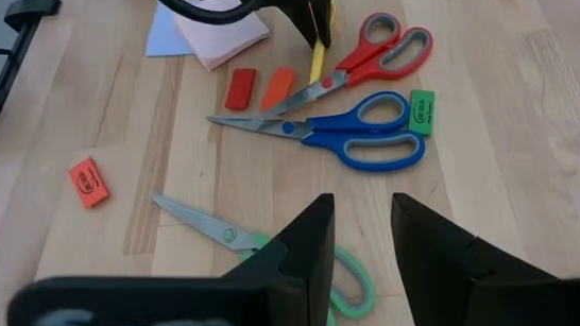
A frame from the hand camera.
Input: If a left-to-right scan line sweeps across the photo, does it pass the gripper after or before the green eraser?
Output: before
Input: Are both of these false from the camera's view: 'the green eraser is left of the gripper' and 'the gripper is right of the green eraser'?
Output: yes
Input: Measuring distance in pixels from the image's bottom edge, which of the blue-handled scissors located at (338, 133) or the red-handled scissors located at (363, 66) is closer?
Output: the blue-handled scissors
